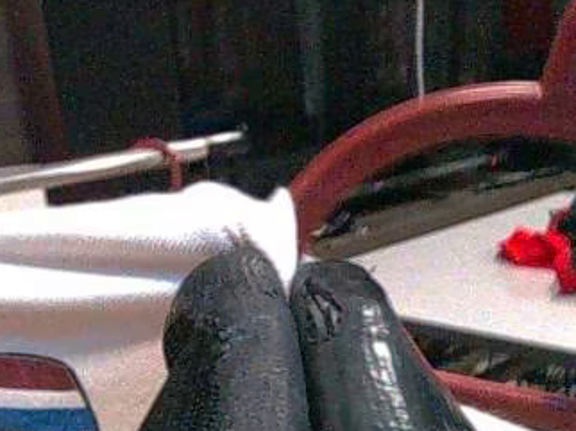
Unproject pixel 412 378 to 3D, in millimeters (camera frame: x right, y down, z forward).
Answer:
(12, 15, 69)

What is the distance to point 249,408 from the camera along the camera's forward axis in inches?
2.44

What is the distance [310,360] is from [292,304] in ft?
0.037

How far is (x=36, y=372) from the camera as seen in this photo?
0.146 meters

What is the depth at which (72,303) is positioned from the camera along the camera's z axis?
0.436 feet

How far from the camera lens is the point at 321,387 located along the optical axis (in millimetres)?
69

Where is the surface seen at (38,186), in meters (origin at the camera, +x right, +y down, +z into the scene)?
(-0.247, -0.028, 0.698)

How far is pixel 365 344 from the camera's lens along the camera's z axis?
0.235 ft

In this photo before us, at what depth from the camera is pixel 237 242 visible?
0.370 ft

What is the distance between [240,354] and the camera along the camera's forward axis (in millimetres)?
68

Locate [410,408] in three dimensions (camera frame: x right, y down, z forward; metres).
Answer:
(0.011, 0.017, 0.065)

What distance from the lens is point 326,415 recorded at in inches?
2.58

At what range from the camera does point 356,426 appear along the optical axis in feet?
0.207
